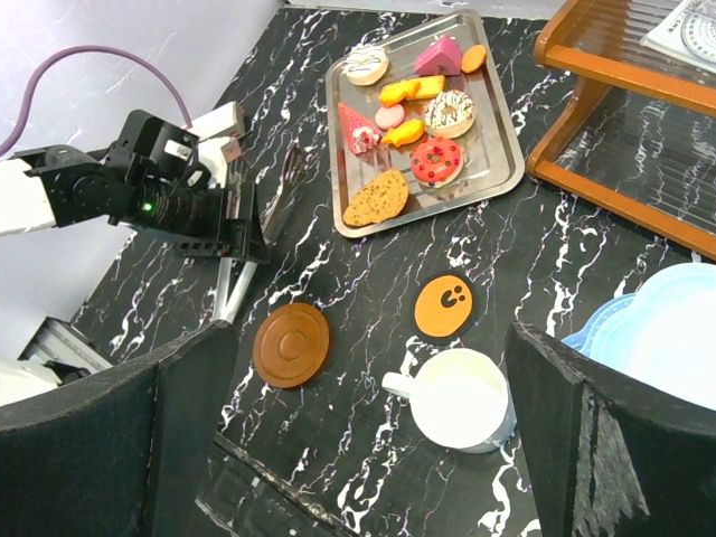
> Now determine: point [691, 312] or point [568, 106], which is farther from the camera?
Point [568, 106]
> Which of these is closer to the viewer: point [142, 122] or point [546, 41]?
Point [546, 41]
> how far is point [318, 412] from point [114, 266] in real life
489 millimetres
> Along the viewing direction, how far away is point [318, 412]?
574 millimetres
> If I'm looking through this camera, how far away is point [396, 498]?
495 millimetres
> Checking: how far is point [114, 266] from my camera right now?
851 millimetres
